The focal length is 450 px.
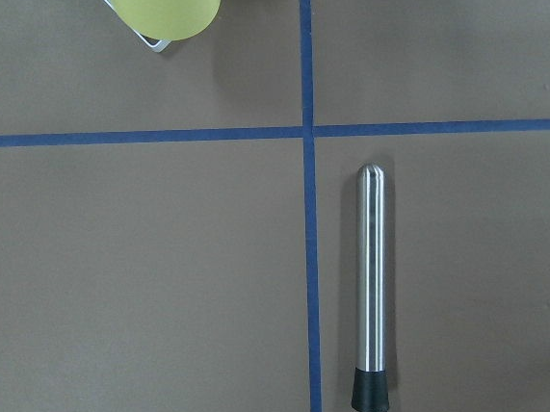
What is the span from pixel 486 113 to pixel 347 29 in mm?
140

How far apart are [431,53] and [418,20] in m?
0.030

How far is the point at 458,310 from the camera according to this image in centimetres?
39.1

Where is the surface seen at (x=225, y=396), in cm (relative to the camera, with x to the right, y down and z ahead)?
(-4.4, 16.9, 39.6)

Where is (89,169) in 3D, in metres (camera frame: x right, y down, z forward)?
(-0.162, -0.031, 0.393)

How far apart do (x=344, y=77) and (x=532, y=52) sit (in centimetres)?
16.3

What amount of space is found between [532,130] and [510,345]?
0.189 meters

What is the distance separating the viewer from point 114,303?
396mm

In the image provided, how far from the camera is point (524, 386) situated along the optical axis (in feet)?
1.283

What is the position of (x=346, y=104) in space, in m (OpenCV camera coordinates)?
(0.062, -0.088, 0.387)

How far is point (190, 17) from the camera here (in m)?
0.301

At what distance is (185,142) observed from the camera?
391 mm

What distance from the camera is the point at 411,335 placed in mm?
392

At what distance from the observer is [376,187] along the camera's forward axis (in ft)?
1.225

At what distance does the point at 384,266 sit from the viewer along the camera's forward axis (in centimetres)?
38.4

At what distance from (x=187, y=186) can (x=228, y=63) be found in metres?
0.112

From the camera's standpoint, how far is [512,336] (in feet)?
1.280

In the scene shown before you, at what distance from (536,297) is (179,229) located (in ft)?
1.044
